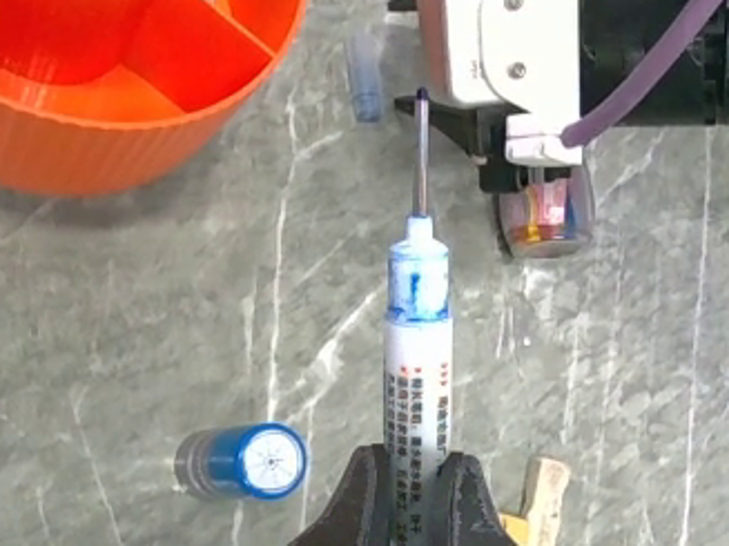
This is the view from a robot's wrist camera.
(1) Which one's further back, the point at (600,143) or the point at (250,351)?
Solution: the point at (600,143)
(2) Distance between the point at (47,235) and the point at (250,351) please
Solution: 93 mm
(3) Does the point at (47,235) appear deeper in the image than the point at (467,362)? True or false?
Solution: false
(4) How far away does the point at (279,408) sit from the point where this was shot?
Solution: 388 mm
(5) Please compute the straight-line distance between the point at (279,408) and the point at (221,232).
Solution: 81 mm
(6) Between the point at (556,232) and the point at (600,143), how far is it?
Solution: 117 mm
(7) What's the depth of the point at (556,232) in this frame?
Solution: 439 mm
